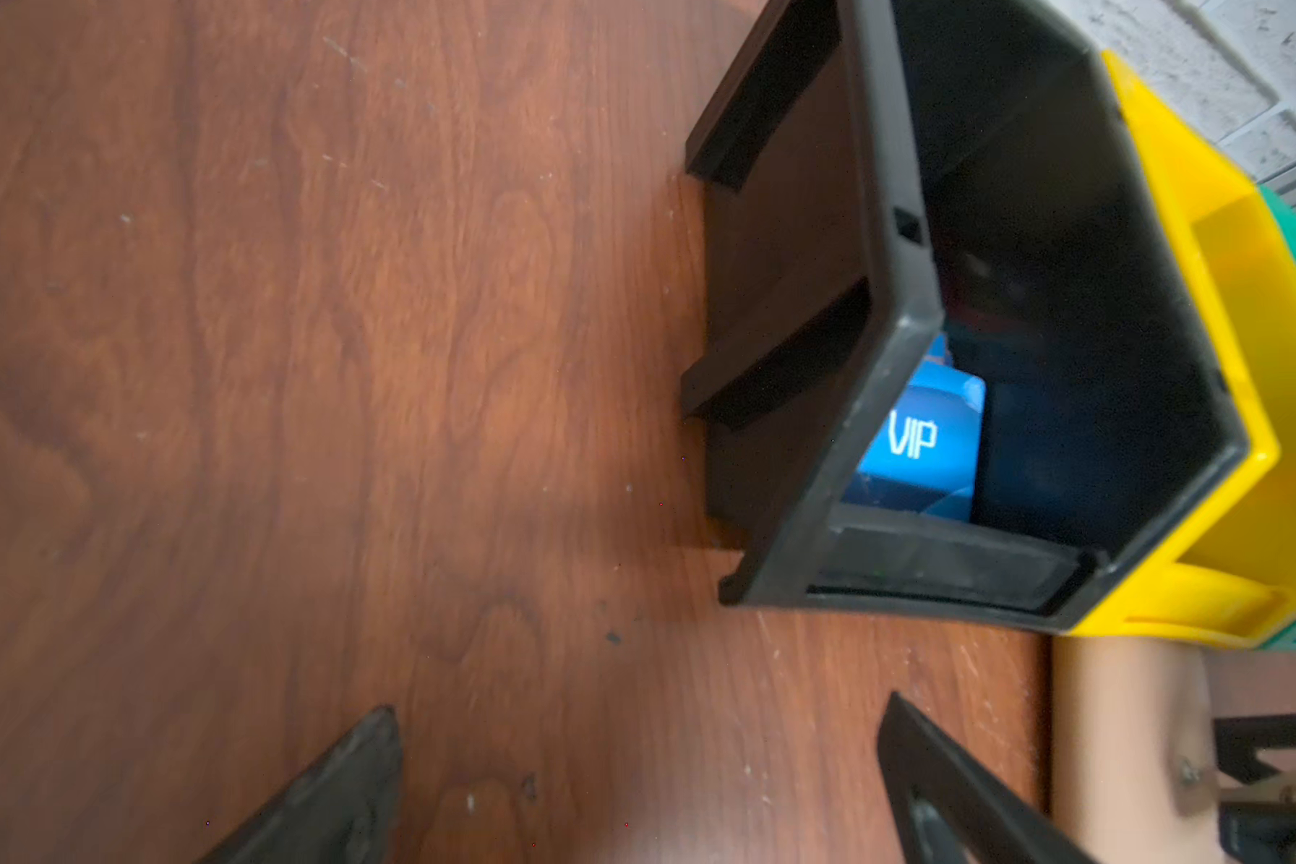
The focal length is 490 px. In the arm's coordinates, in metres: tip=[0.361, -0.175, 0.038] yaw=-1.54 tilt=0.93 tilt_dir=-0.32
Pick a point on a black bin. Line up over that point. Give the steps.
Black bin: at (893, 236)
Where the gripper would land: (596, 701)
Offset right in the picture ≈ 0.022 m
Offset up in the picture ≈ 0.073 m
Picture right, in the arm's axes = (cos(yaw), sin(yaw)) = (cos(-1.54), sin(-1.54)) = (0.031, -1.000)
Picture up, in the arm's axes = (-sin(yaw), cos(yaw)) = (1.000, 0.031)
Move = offset right × picture right + offset up × picture up = 0.022 × (0.031, -1.000) + 0.073 × (1.000, 0.031) = (0.074, -0.020) m
New position = tip + move = (0.361, -0.175) + (0.074, -0.020) = (0.435, -0.195) m
Length of the move = √(0.074² + (-0.020)²) = 0.077 m
Lined up before the move (within 0.02 m)? 0.077 ≥ 0.02, so no
